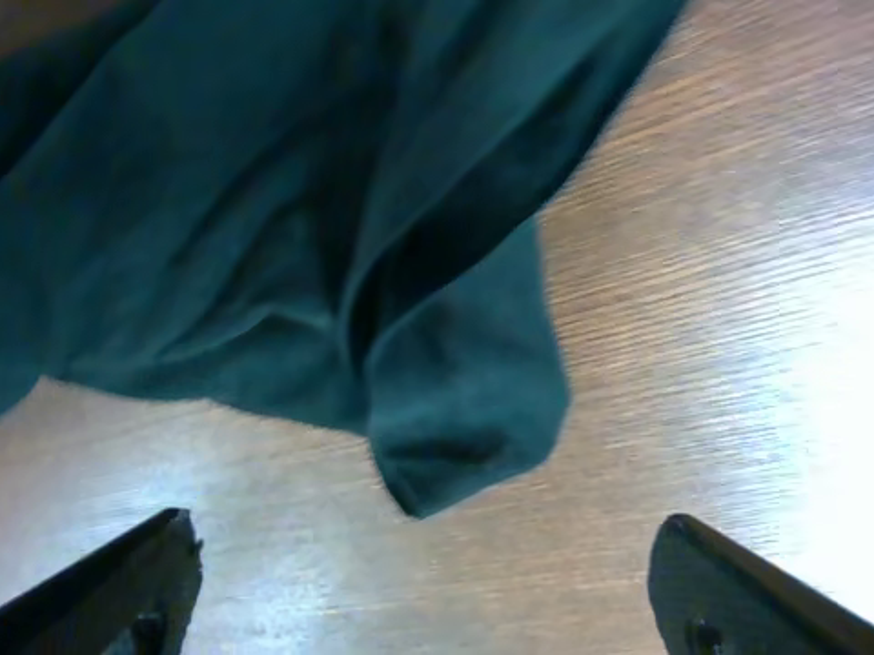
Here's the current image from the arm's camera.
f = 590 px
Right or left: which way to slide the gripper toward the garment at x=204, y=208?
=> left
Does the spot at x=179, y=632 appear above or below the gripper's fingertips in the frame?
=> below
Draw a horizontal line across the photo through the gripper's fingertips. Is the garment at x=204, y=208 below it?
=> no
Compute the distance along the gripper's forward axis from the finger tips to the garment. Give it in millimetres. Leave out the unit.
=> 144
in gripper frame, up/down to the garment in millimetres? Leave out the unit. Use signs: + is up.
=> 20
